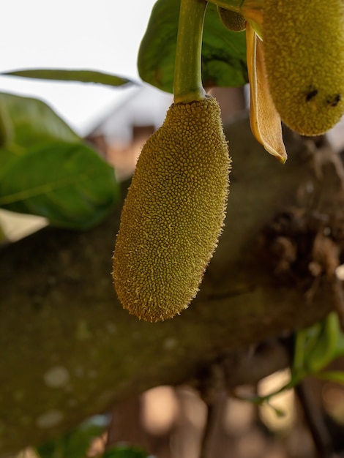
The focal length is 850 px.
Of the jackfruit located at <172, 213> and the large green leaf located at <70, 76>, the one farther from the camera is the large green leaf.
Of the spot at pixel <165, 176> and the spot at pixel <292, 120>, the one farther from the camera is the spot at pixel <165, 176>.
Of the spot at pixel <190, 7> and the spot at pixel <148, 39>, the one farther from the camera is the spot at pixel <148, 39>.
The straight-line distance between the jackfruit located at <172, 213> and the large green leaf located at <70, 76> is 19.1 centimetres.
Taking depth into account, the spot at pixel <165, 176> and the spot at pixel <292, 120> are 9.7 centimetres apart.
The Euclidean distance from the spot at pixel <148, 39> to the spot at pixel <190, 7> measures 14.8 centimetres.
